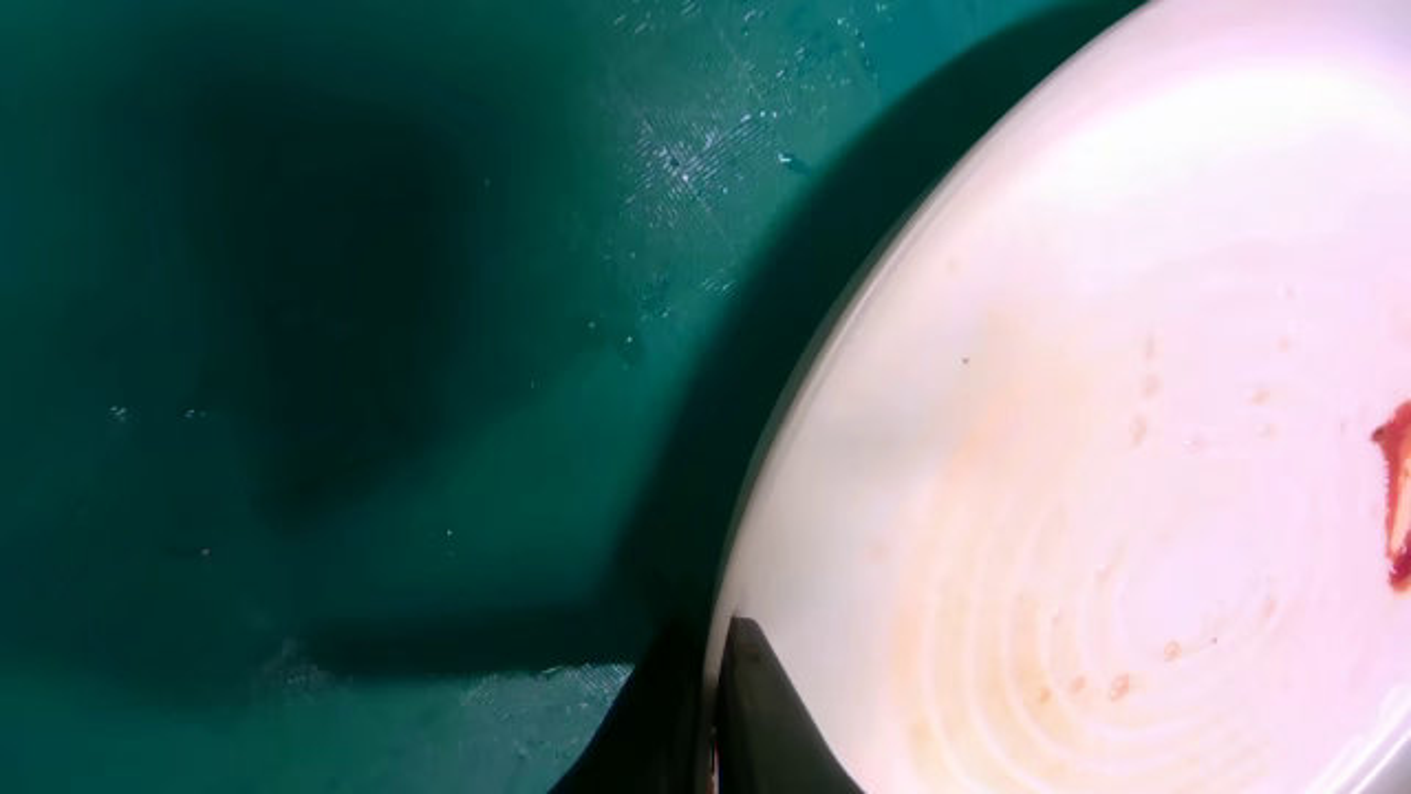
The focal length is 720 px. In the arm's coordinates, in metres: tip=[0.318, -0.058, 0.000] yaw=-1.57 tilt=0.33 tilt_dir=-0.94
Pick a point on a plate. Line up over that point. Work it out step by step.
Plate: pixel (1105, 486)
Spot straight below the gripper: (693, 632)
Gap right in the picture ~ 0.066 m
Gap up in the picture ~ 0.015 m
Picture right, in the arm's axes = (cos(yaw), sin(yaw)) = (cos(-1.57), sin(-1.57)) = (0.001, -1.000)
Picture up, in the arm's axes = (-sin(yaw), cos(yaw)) = (1.000, 0.001)
Move = gap right * picture right + gap up * picture up = 0.066 * (0.001, -1.000) + 0.015 * (1.000, 0.001) = (0.015, -0.066) m
Goal = tip + move = (0.318, -0.058) + (0.015, -0.066) = (0.333, -0.124) m
Length of the move = sqrt(0.015**2 + (-0.066)**2) = 0.068 m
Lined up already (within 0.02 m)? 0.068 >= 0.02, so no
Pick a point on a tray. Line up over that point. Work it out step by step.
Tray: pixel (1059, 420)
Spot straight below the gripper: (693, 632)
Gap right in the picture ~ 0.056 m
Gap up in the picture ~ 0.027 m
Picture right, in the arm's axes = (cos(yaw), sin(yaw)) = (cos(-1.57), sin(-1.57)) = (0.001, -1.000)
Picture up, in the arm's axes = (-sin(yaw), cos(yaw)) = (1.000, 0.001)
Move = gap right * picture right + gap up * picture up = 0.056 * (0.001, -1.000) + 0.027 * (1.000, 0.001) = (0.027, -0.056) m
Goal = tip + move = (0.318, -0.058) + (0.027, -0.056) = (0.345, -0.114) m
Length of the move = sqrt(0.027**2 + (-0.056)**2) = 0.062 m
Lined up already (within 0.02 m)? 0.062 >= 0.02, so no
